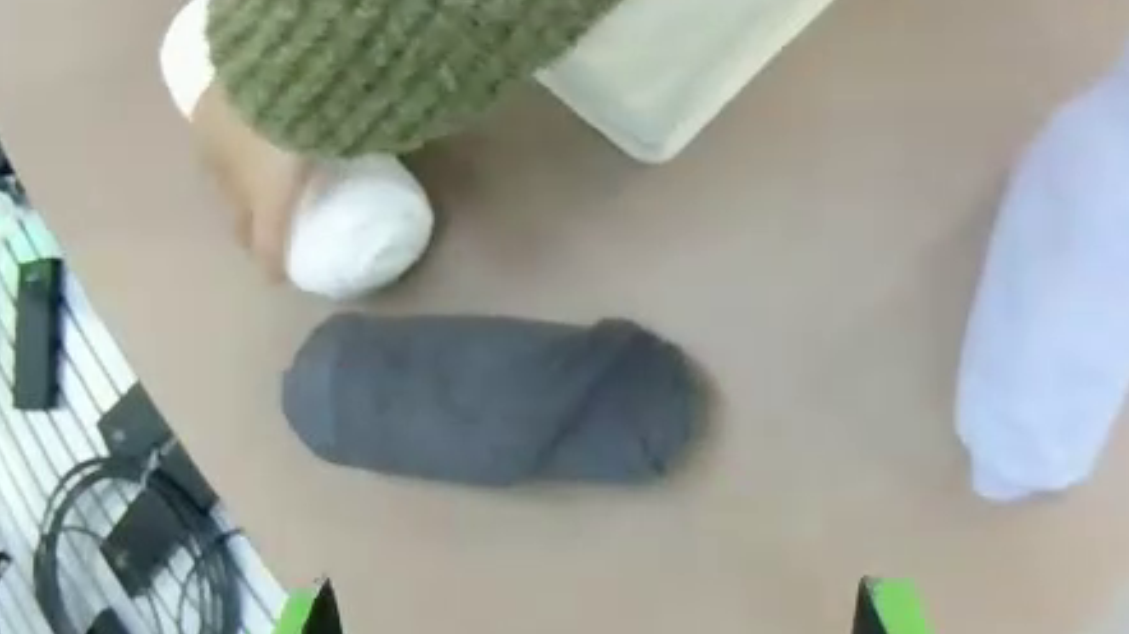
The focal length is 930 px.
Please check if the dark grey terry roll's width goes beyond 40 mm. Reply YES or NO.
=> YES.
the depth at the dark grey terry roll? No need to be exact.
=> It's about 435 mm away.
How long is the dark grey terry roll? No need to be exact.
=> I'd guess 209 mm.
